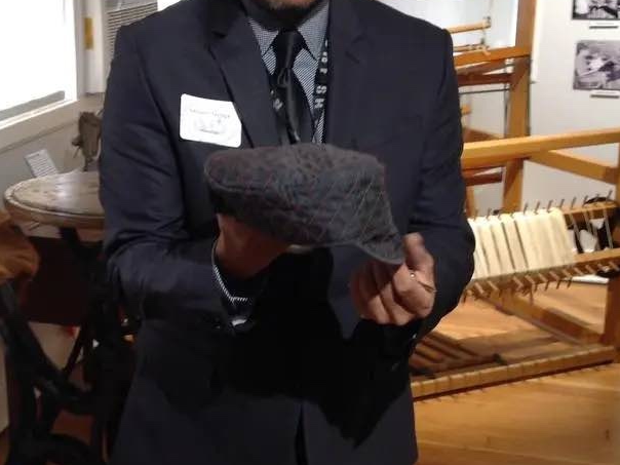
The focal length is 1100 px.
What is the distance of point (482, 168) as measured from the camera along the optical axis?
387 cm

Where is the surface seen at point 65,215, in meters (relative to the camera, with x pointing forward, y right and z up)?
(2.47, -0.56, 0.04)

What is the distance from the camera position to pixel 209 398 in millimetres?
1320

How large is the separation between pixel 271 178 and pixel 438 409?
2660 millimetres

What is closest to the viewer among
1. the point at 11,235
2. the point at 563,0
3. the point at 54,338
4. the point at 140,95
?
the point at 140,95

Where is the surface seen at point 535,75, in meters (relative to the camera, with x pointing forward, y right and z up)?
(4.66, 0.94, 0.66)

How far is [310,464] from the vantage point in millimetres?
1319

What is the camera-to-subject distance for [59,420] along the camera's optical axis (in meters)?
3.31

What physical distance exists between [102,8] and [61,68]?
0.82ft

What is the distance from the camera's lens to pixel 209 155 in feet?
3.94

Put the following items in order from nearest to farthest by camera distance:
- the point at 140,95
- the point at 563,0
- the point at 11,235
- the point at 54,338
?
1. the point at 140,95
2. the point at 11,235
3. the point at 54,338
4. the point at 563,0

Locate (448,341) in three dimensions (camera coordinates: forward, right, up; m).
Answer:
(3.96, 0.49, -0.39)

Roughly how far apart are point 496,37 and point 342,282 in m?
3.73

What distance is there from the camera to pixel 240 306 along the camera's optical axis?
1.14m

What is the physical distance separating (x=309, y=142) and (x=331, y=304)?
190 mm

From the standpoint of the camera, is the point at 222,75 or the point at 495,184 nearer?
the point at 222,75

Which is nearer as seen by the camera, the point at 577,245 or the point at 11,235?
the point at 11,235

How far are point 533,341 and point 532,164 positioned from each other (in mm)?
1005

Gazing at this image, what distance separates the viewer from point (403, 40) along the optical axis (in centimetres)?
131

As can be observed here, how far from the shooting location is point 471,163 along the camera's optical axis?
352 centimetres

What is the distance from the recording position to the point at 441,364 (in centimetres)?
374

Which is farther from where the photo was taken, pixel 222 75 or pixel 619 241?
pixel 619 241

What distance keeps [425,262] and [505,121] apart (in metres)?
3.44
